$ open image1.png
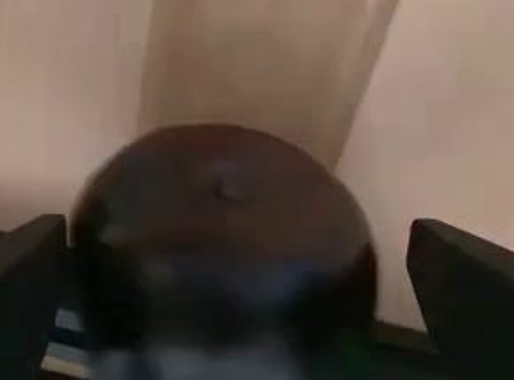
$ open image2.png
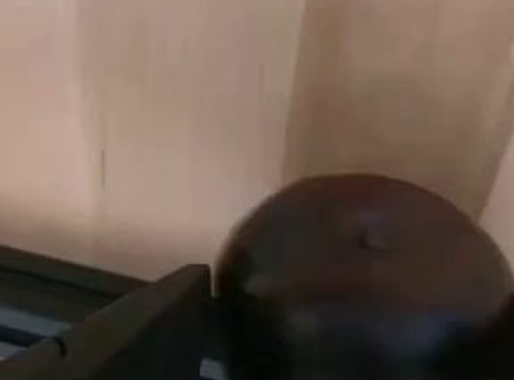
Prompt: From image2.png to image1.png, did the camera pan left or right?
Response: right

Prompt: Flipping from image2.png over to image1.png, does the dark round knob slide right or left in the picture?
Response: left

